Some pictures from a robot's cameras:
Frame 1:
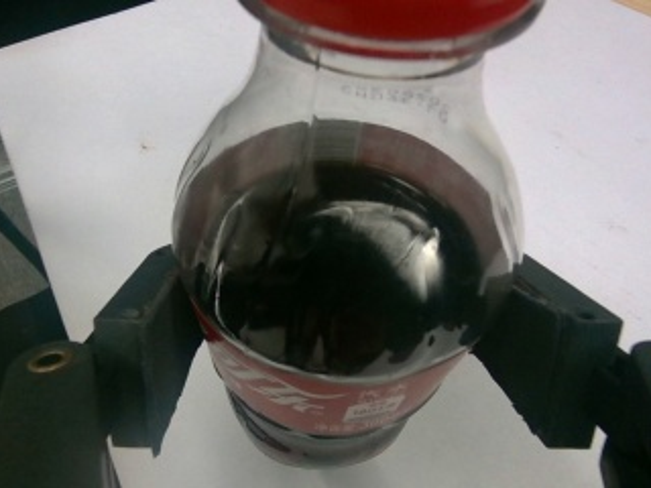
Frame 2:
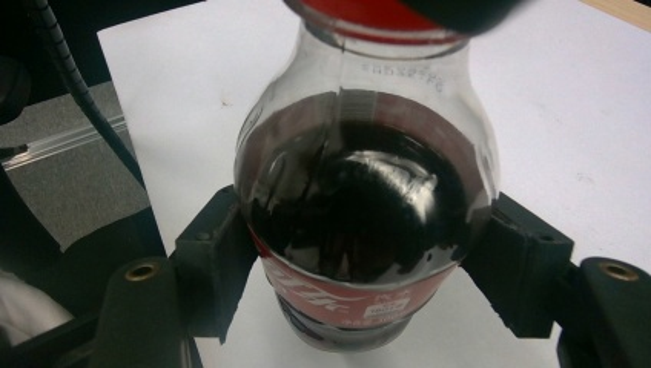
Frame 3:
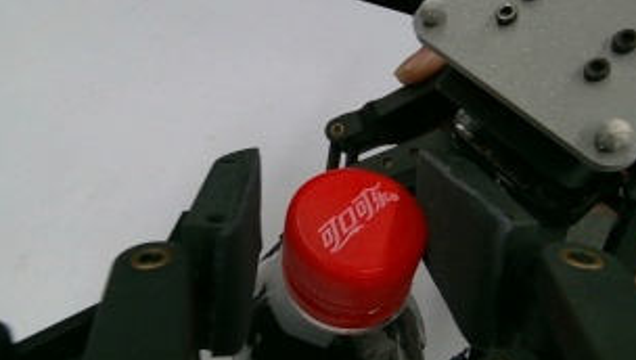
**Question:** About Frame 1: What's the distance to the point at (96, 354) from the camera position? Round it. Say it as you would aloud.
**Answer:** seven centimetres

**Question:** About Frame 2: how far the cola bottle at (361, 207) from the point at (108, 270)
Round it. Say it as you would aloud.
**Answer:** thirty-two centimetres

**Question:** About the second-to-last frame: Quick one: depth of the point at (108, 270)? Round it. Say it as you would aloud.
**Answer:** thirty centimetres

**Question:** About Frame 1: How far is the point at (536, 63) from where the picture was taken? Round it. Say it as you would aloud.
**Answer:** thirty-four centimetres

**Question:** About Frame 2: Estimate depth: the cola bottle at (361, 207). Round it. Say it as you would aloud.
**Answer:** seven centimetres

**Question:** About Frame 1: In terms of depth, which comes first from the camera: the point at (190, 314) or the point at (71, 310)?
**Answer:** the point at (190, 314)

